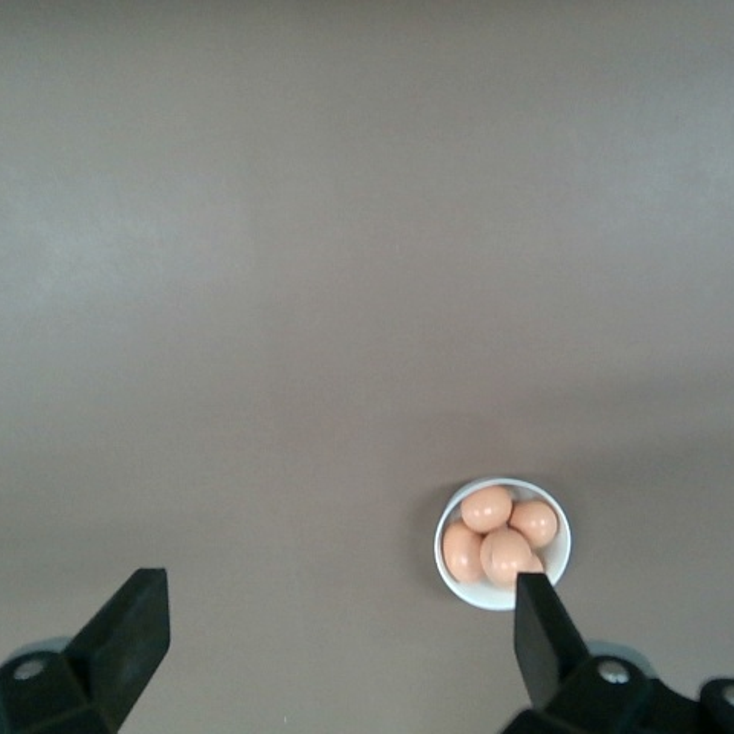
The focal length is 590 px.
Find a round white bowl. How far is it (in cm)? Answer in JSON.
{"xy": [482, 595], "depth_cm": 51.7}
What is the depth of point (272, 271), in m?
0.522
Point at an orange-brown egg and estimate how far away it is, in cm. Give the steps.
Pixel: (462, 543)
Edges: (460, 522), (463, 581)
Apparent size = √((463 - 460)² + (581 - 522)²) = 59 px
Real size ≈ 5.0 cm
Depth = focal length · real size / apparent size = 590 · 5.0 / 59 = 50.0 cm
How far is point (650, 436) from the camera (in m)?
0.548
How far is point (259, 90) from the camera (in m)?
0.502
